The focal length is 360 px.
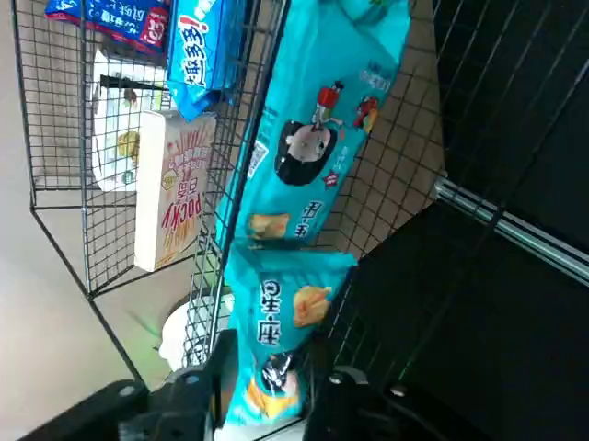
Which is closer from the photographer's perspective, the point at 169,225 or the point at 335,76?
the point at 335,76

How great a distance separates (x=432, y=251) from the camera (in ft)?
2.750

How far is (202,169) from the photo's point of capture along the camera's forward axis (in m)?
0.370

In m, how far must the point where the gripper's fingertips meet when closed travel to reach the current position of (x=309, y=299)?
0.026

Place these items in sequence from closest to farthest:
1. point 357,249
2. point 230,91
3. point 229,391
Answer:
point 229,391, point 230,91, point 357,249

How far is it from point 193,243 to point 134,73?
203mm

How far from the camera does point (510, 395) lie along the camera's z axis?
0.603 meters

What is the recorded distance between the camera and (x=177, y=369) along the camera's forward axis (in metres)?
0.647

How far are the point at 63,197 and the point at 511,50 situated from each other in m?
0.703

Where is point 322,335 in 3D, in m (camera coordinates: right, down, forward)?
(0.011, 0.046, 0.142)

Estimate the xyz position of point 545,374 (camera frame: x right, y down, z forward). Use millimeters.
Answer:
(427, 261, 604)

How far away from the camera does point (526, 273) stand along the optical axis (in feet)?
2.372

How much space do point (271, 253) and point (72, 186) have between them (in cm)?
42.1

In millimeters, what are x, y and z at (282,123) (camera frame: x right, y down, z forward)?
(-5, -39, 141)

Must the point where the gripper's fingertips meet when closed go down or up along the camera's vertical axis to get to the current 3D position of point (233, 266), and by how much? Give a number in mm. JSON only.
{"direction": "up", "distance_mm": 35}

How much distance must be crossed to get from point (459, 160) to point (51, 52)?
30.81 inches

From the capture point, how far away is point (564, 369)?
0.599m

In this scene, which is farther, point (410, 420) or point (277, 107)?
point (277, 107)

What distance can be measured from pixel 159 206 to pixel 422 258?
0.670m

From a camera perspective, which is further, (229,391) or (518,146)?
(518,146)

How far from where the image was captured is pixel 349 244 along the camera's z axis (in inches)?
33.38

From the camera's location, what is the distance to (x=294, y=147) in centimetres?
14.5

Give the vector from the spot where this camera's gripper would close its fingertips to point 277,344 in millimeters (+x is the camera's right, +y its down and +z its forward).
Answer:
(0, 1, 6)

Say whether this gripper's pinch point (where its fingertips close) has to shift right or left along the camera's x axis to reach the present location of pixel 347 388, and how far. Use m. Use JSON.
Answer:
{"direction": "right", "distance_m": 0.023}

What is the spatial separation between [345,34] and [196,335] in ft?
1.958

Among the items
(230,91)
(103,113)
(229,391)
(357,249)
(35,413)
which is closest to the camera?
(229,391)

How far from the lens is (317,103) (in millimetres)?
139
